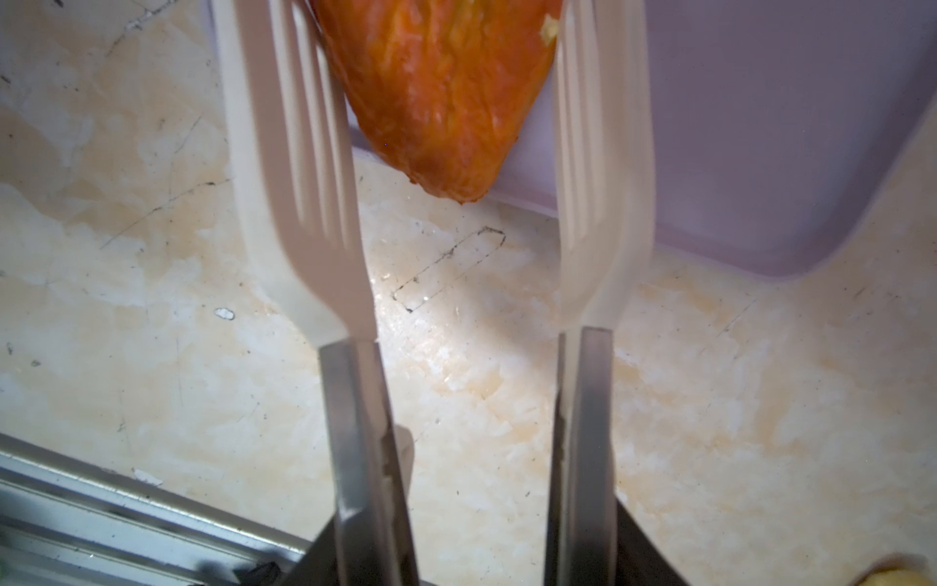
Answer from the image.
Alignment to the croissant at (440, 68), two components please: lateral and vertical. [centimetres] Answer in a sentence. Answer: Aligning the claw with the croissant at (440, 68) in the gripper's frame takes 0.7 cm to the left and 9.7 cm up.
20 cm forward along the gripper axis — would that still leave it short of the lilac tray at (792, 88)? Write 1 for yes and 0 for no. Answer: 0
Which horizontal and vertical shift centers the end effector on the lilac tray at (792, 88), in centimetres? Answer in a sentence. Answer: The lateral and vertical move bringing the gripper in line with the lilac tray at (792, 88) is 13.4 cm to the right and 9.5 cm up.
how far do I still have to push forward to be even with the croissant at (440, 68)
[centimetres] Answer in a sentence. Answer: Counting only the direction the gripper points, the croissant at (440, 68) is ahead of the jaw tips by 3.9 cm.
